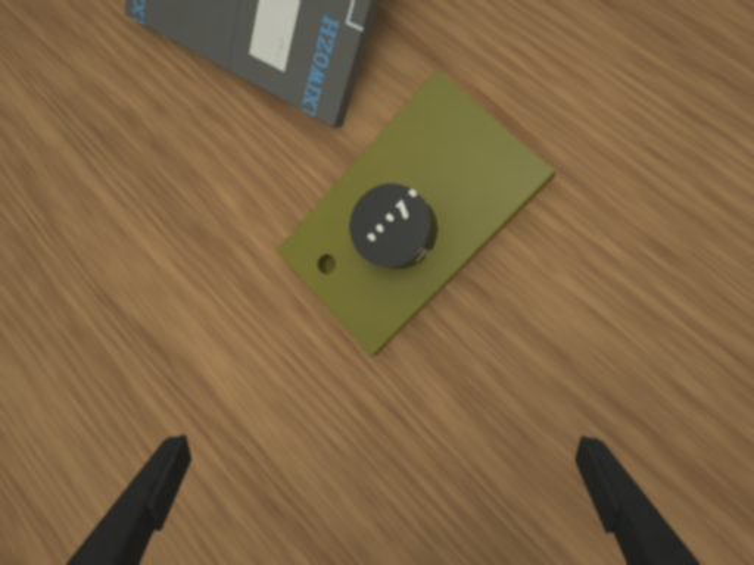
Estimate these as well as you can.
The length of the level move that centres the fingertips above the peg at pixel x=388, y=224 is 0.06 m.
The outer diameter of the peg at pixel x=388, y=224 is 0.03 m.
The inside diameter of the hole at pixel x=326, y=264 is 0.01 m.
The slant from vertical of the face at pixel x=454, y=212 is 90 deg.
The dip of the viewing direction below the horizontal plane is 71 deg.
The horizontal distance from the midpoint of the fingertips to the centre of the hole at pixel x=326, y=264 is 0.07 m.
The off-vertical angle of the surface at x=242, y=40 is 66 deg.
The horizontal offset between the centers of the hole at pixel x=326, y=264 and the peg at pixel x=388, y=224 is 0.04 m.
